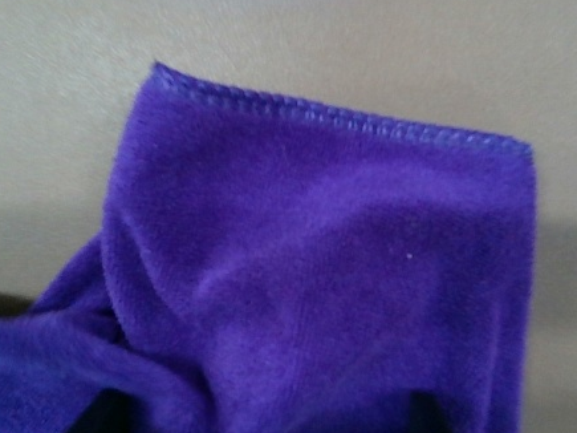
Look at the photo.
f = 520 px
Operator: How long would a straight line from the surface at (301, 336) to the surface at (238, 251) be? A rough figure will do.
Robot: A string stretched from the surface at (301, 336) to the surface at (238, 251) would measure 3 cm.
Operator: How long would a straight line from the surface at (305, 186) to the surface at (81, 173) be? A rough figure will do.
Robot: A string stretched from the surface at (305, 186) to the surface at (81, 173) would measure 7 cm.
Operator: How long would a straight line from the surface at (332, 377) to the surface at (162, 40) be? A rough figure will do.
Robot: A string stretched from the surface at (332, 377) to the surface at (162, 40) would measure 11 cm.
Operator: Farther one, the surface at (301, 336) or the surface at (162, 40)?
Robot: Between the surface at (301, 336) and the surface at (162, 40), the object deeper in the scene is the surface at (162, 40).
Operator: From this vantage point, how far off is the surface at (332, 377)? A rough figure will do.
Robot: From the viewpoint of this photo, the surface at (332, 377) is 13 cm away.
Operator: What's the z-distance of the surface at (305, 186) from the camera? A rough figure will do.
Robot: The camera sees the surface at (305, 186) at a depth of 14 cm.
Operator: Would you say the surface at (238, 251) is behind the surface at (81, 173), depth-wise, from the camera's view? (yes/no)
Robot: No
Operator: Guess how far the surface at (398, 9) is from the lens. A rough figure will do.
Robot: Seen from the camera, the surface at (398, 9) lies at a depth of 15 cm.
